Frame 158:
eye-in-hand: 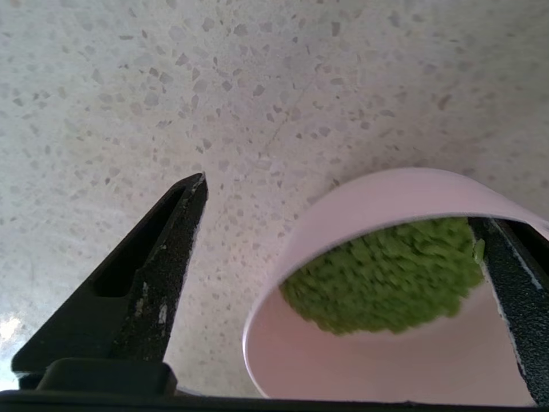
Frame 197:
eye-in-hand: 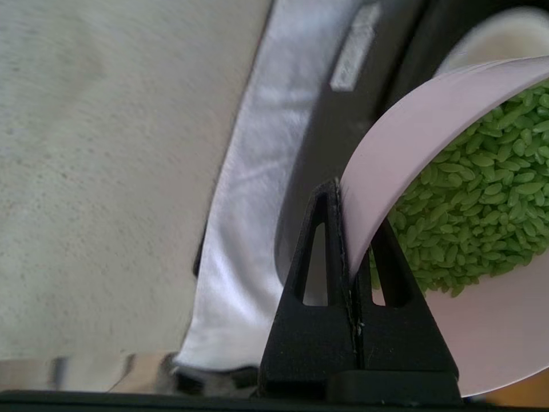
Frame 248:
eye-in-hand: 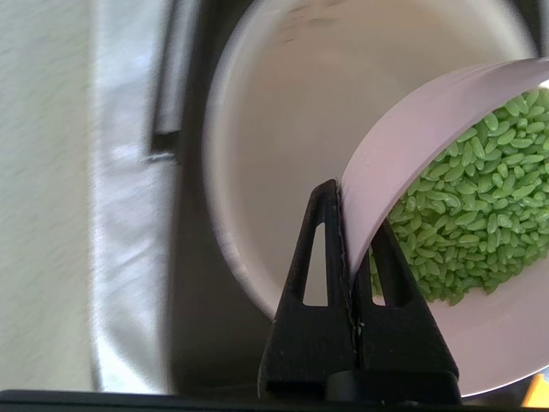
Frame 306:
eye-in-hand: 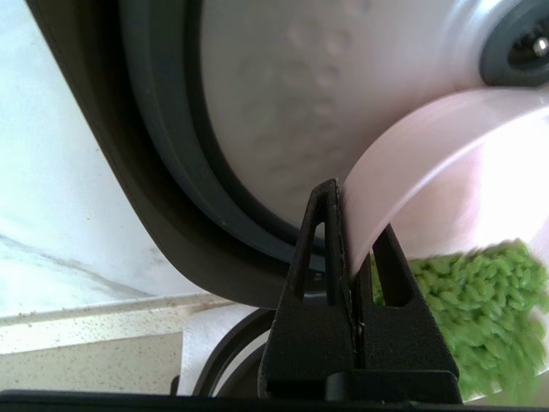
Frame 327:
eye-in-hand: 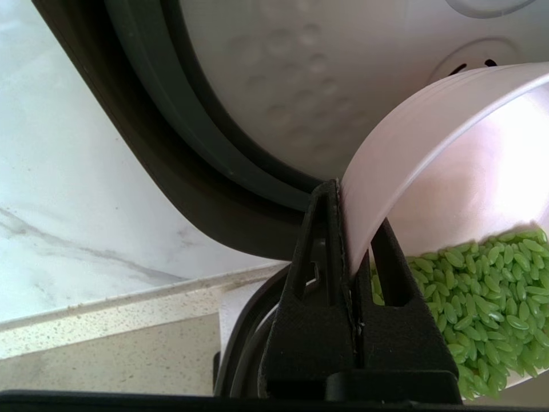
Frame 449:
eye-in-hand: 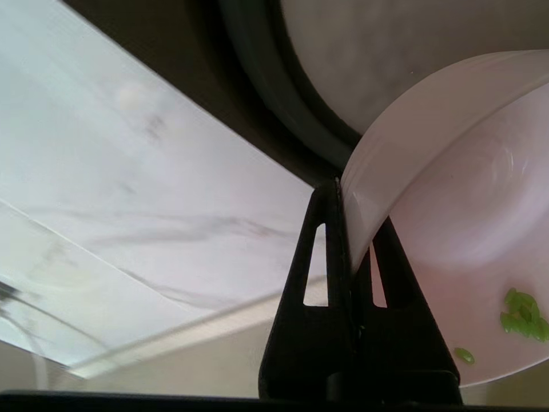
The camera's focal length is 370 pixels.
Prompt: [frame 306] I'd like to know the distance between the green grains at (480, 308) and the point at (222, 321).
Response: 27.6 centimetres

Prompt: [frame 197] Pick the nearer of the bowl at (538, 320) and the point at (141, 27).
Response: The bowl at (538, 320)

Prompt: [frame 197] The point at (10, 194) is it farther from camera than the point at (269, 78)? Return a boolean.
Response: False

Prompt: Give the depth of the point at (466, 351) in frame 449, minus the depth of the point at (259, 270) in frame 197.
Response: -29.5 centimetres

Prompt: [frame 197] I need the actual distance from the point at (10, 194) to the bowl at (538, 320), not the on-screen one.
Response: 36.7 centimetres

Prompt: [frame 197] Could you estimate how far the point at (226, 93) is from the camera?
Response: 37.5 centimetres

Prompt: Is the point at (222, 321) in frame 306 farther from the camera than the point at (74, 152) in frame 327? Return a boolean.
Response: True

